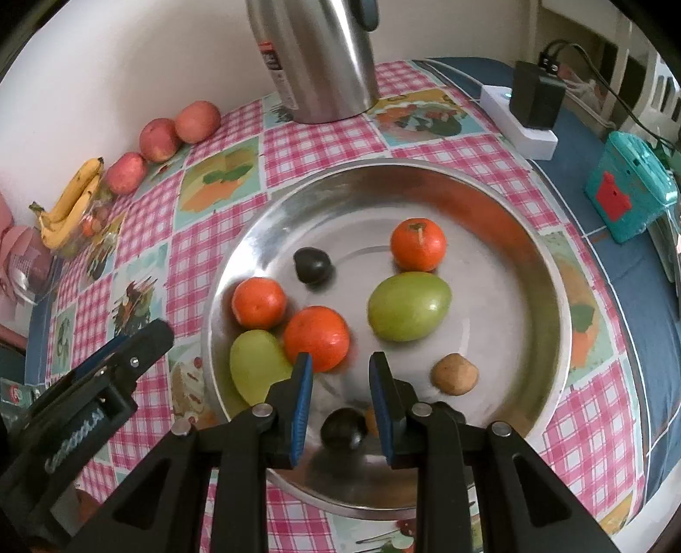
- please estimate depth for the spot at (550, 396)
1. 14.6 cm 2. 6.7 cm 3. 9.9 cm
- 3. 9.9 cm
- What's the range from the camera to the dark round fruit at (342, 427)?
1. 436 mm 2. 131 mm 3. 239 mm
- 2. 131 mm
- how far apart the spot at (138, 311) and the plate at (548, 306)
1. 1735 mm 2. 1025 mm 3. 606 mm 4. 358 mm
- 4. 358 mm
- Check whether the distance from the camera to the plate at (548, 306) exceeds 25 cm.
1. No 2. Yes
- 1. No
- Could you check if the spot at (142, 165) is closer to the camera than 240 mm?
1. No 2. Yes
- 1. No
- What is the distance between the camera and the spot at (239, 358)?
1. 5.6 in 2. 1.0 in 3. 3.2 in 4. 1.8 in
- 1. 5.6 in
